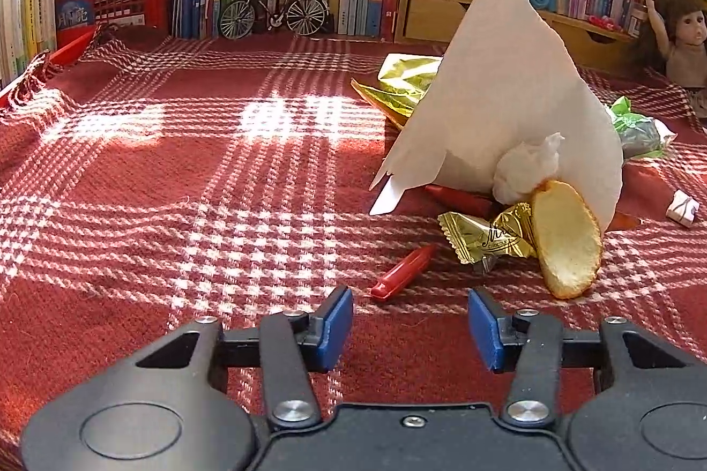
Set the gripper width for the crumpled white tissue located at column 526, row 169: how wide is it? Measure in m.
0.029
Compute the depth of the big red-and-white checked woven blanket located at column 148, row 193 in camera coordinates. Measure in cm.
22.3
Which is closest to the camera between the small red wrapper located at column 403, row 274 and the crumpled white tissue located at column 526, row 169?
small red wrapper
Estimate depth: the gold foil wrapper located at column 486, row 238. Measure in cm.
21.5
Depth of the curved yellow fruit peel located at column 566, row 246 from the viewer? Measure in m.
0.227
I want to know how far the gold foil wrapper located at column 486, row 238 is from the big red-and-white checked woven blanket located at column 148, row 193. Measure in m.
0.216
